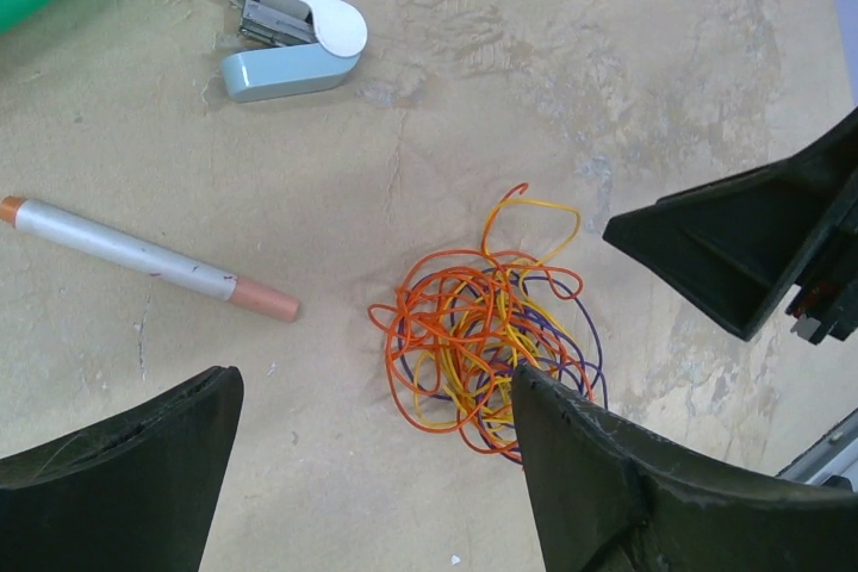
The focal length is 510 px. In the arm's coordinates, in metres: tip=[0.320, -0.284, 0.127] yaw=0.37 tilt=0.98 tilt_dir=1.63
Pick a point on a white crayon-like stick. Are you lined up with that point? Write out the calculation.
White crayon-like stick: pixel (33, 217)
Spot straight below the gripper: (287, 358)
Error right in the picture ≈ -0.104 m
Error up in the picture ≈ 0.056 m
Picture right, in the arm's axes = (cos(yaw), sin(yaw)) = (cos(0.37), sin(0.37)) = (0.932, 0.362)
Picture up, in the arm's axes = (-sin(yaw), cos(yaw)) = (-0.362, 0.932)
Move = error right * picture right + error up * picture up = -0.104 * (0.932, 0.362) + 0.056 * (-0.362, 0.932) = (-0.117, 0.015) m
Target = tip + move = (0.320, -0.284) + (-0.117, 0.015) = (0.203, -0.269) m
Distance to move = sqrt((-0.117)^2 + 0.015^2) = 0.118 m
Lined up (within 0.02 m)? 0.118 >= 0.02, so no
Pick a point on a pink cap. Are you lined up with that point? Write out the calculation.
Pink cap: pixel (254, 297)
Spot straight below the gripper: (287, 358)
Error right in the picture ≈ -0.018 m
Error up in the picture ≈ 0.028 m
Picture right, in the arm's axes = (cos(yaw), sin(yaw)) = (cos(0.37), sin(0.37)) = (0.932, 0.362)
Picture up, in the arm's axes = (-sin(yaw), cos(yaw)) = (-0.362, 0.932)
Move = error right * picture right + error up * picture up = -0.018 * (0.932, 0.362) + 0.028 * (-0.362, 0.932) = (-0.027, 0.020) m
Target = tip + move = (0.320, -0.284) + (-0.027, 0.020) = (0.293, -0.264) m
Distance to move = sqrt((-0.027)^2 + 0.020^2) = 0.034 m
Lined up (within 0.02 m)? 0.034 >= 0.02, so no
